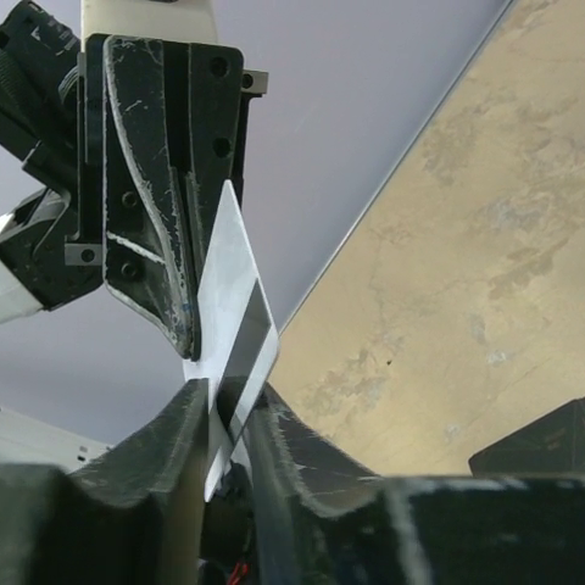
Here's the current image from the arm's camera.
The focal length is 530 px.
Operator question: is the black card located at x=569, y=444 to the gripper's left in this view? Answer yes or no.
no
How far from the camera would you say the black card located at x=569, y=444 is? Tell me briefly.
331 millimetres or so.
